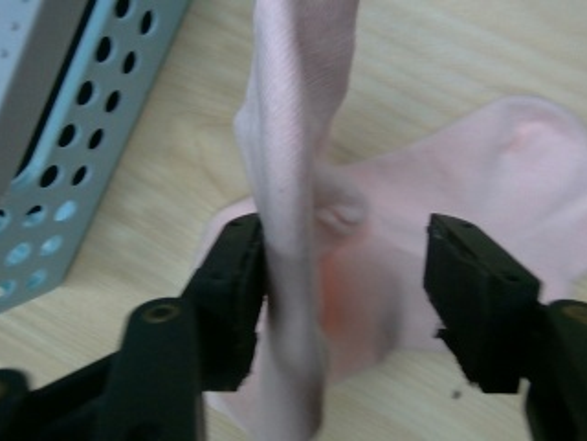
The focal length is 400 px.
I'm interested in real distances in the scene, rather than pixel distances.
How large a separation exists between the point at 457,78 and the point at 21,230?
16.3cm

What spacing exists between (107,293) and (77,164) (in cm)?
6.2

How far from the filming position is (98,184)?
0.164 meters

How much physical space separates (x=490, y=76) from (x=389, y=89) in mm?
37

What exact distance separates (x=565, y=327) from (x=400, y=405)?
0.391 ft

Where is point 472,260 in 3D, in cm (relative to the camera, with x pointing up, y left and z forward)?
(-0.8, -3.6, 7.8)

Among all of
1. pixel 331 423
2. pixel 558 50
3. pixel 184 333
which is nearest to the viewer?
pixel 184 333

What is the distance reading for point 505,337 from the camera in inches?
2.79

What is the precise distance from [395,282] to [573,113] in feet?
0.301

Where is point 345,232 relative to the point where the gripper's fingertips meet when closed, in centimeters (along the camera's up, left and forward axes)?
(0.4, -0.7, 4.5)

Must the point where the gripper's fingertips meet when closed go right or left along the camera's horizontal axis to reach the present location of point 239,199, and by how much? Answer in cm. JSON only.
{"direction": "left", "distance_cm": 3.6}

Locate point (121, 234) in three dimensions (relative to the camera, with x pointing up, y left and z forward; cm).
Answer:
(-0.6, 7.4, 17.5)

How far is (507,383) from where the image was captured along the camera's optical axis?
0.242 ft

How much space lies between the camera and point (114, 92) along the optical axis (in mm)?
147

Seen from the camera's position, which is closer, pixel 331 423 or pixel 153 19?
pixel 153 19

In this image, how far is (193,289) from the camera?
73mm

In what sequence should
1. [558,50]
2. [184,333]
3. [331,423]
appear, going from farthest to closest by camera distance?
[331,423] > [558,50] > [184,333]

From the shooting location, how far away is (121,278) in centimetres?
17.7

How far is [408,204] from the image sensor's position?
15.5 cm

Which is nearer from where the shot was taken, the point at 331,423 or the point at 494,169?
the point at 494,169

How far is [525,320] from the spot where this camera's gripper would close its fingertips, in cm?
5.1

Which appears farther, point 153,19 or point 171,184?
point 171,184

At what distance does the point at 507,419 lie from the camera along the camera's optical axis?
0.159 metres

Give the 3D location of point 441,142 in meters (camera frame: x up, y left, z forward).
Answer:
(0.030, -0.057, 0.150)

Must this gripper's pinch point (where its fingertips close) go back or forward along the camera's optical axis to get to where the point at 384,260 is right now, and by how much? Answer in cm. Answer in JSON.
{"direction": "forward", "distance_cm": 4.7}

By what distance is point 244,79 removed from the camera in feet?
0.522

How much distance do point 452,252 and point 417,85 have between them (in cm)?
8.8
